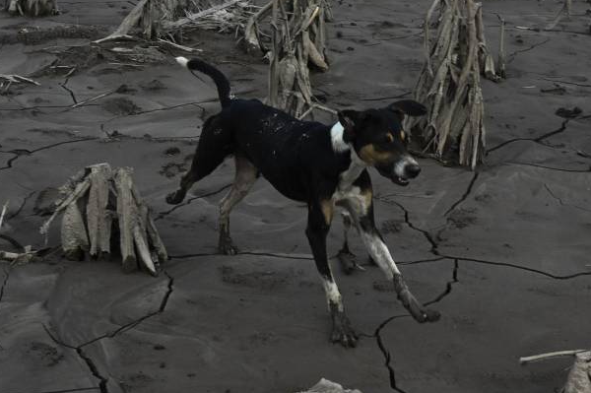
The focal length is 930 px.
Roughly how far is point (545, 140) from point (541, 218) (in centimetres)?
119

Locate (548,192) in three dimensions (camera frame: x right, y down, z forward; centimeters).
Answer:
(149, -2, 543)

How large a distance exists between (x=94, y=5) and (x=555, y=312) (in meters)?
6.33

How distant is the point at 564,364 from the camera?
3825 mm

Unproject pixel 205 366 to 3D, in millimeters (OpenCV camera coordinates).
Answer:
(-362, 686, 3793)

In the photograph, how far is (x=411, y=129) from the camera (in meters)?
6.05

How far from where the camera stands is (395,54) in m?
7.84

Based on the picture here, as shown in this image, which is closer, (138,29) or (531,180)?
(531,180)

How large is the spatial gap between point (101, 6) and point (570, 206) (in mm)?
5514

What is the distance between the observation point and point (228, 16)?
828 centimetres

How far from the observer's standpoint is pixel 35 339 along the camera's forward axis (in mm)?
3968

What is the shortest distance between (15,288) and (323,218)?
4.91 feet

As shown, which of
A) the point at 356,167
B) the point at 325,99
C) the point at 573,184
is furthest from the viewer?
the point at 325,99

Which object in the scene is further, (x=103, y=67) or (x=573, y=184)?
(x=103, y=67)

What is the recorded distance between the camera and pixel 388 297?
437cm

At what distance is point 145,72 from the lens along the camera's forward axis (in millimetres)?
7324

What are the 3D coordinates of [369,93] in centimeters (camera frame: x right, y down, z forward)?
(57, -79, 707)

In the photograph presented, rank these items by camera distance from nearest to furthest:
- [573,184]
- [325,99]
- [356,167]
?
[356,167]
[573,184]
[325,99]

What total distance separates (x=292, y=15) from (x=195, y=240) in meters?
3.03

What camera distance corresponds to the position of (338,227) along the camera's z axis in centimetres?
506

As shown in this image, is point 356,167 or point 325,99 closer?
point 356,167

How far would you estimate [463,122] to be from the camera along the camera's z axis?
574cm

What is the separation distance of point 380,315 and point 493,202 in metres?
1.43
